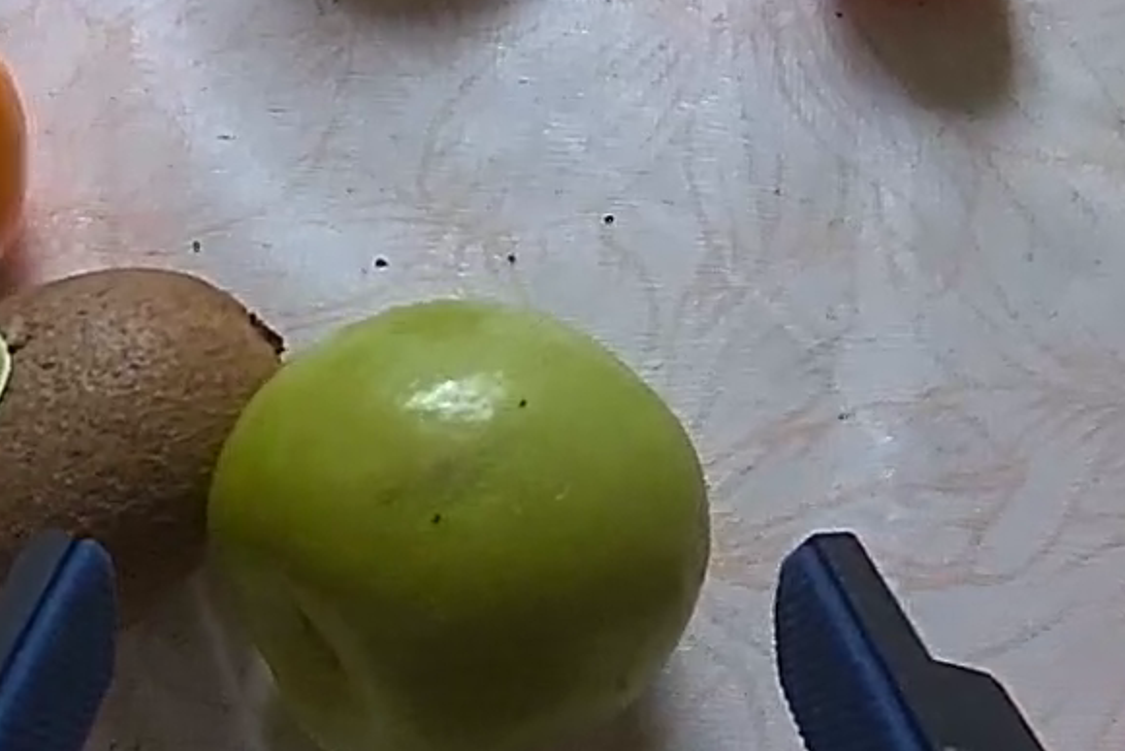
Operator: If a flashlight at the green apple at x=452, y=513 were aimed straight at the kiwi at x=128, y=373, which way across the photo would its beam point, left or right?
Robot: Left
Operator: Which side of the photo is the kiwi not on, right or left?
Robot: Right
